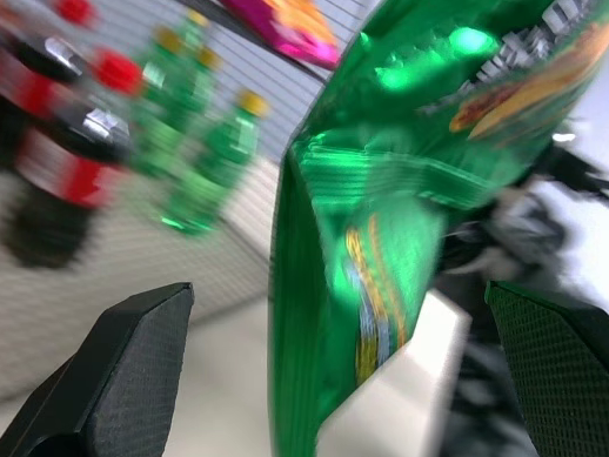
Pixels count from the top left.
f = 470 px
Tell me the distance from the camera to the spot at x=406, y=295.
~15.0 centimeters.

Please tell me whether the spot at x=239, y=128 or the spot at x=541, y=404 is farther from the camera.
The spot at x=239, y=128.

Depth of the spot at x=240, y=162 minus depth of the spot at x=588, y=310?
~37.4 centimeters.

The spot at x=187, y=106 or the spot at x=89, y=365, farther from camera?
The spot at x=187, y=106.

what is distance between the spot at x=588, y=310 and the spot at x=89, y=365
~8.0 centimeters.

